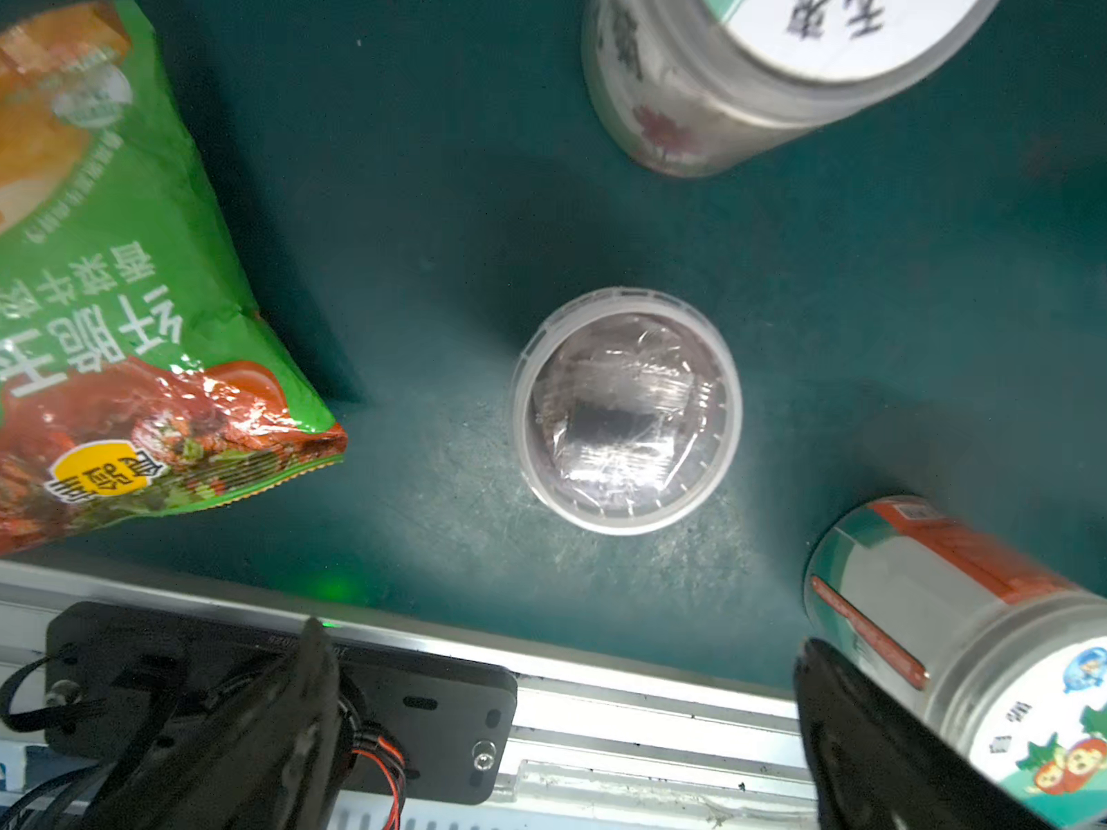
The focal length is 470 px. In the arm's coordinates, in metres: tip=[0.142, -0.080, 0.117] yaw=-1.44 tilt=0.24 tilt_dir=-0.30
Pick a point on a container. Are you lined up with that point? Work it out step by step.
Container: pixel (1043, 681)
Spot straight below the gripper: (541, 457)
Offset right in the picture ≈ 0.151 m
Offset up in the picture ≈ -0.043 m
Picture right, in the arm's axes = (cos(yaw), sin(yaw)) = (cos(-1.44), sin(-1.44)) = (0.130, -0.991)
Picture up, in the arm's axes = (-sin(yaw), cos(yaw)) = (0.991, 0.130)
Move = offset right × picture right + offset up × picture up = 0.151 × (0.130, -0.991) + (-0.043) × (0.991, 0.130) = (-0.023, -0.155) m
New position = tip + move = (0.142, -0.080) + (-0.023, -0.155) = (0.119, -0.235) m
Distance to move = √((-0.023)² + (-0.155)²) = 0.157 m
Lined up (within 0.02 m)? 0.157 ≥ 0.02, so no
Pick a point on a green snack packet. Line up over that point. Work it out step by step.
Green snack packet: pixel (111, 393)
Spot straight below the gripper: (541, 457)
Offset right in the picture ≈ -0.132 m
Offset up in the picture ≈ 0.041 m
Picture right, in the arm's axes = (cos(yaw), sin(yaw)) = (cos(-1.44), sin(-1.44)) = (0.130, -0.991)
Picture up, in the arm's axes = (-sin(yaw), cos(yaw)) = (0.991, 0.130)
Move = offset right × picture right + offset up × picture up = -0.132 × (0.130, -0.991) + 0.041 × (0.991, 0.130) = (0.023, 0.136) m
New position = tip + move = (0.142, -0.080) + (0.023, 0.136) = (0.165, 0.056) m
Distance to move = √(0.023² + 0.136²) = 0.138 m
Lined up already (within 0.02 m)? 0.138 ≥ 0.02, so no
